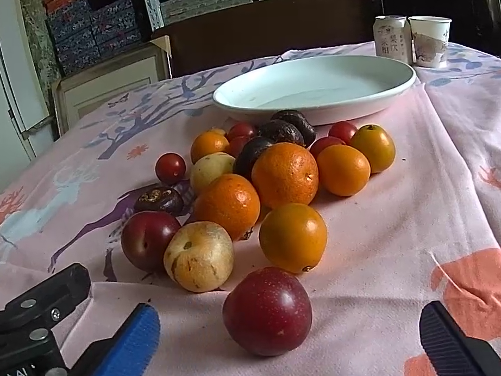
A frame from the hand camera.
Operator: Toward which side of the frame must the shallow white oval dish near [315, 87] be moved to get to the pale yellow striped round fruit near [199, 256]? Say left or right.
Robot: left
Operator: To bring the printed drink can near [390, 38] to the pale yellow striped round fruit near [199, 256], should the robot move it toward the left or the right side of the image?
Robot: left
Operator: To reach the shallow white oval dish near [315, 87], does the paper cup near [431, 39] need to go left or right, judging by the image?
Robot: left
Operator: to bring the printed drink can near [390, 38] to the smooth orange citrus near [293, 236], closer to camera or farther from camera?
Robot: closer
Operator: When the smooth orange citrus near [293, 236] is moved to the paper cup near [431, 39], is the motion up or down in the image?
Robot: up
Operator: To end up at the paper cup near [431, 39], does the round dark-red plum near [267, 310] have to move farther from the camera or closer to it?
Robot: farther
